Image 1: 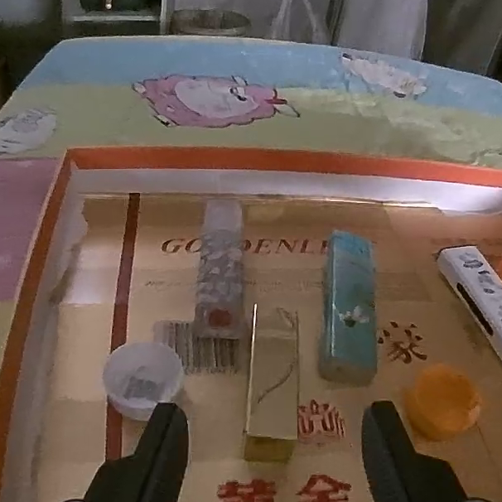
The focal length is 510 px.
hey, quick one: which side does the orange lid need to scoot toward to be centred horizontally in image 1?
left

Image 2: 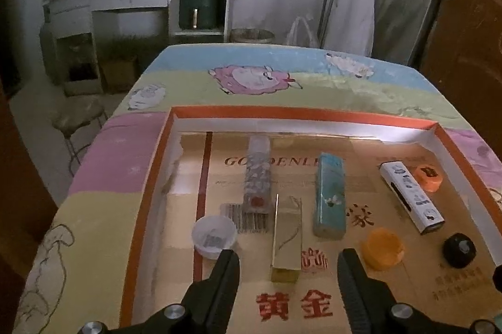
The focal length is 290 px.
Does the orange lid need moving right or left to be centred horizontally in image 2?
left

